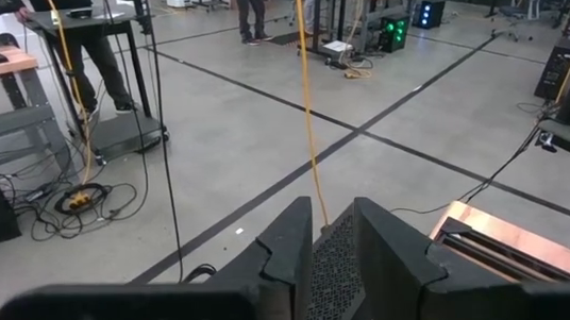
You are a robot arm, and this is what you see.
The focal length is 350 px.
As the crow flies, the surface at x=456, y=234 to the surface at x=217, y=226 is 1.51 m.
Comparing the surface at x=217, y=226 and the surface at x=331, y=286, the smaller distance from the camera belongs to the surface at x=331, y=286.
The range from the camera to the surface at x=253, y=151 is 2.73 m.
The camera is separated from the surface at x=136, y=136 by 2.65 m.
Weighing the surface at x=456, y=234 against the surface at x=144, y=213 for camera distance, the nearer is the surface at x=456, y=234.
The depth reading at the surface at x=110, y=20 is 2.09 m.
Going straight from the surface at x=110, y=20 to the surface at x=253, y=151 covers 1.28 m.
